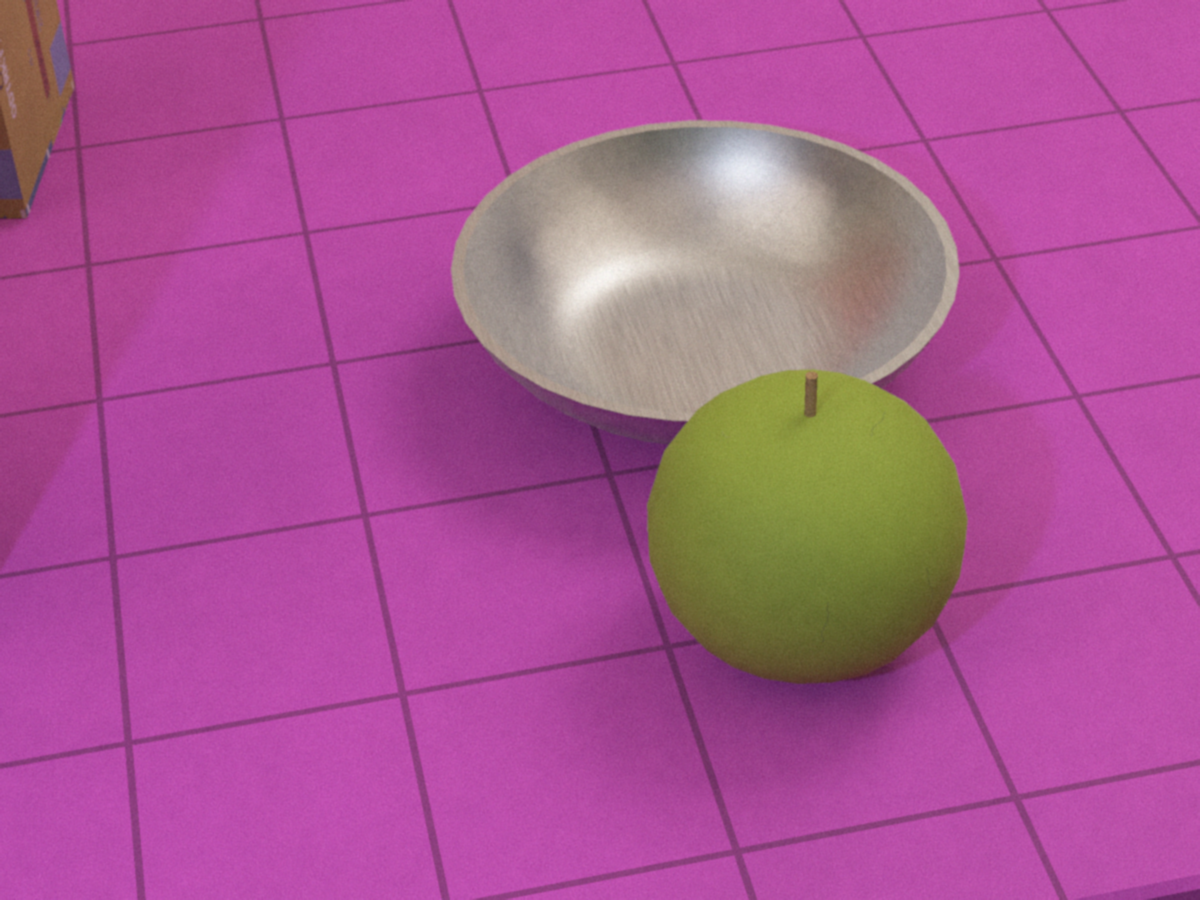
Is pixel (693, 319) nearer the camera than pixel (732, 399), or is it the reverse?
Pixel (732, 399)
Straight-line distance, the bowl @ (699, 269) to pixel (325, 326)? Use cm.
Approximately 10.0cm
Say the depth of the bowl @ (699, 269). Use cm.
Approximately 61.1cm
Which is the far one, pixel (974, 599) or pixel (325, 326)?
Pixel (325, 326)
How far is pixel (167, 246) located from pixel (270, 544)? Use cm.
Approximately 12.8cm
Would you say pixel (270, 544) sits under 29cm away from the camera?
No
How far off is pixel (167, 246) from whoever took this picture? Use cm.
Approximately 63.3cm
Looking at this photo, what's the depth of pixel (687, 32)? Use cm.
Approximately 71.1cm
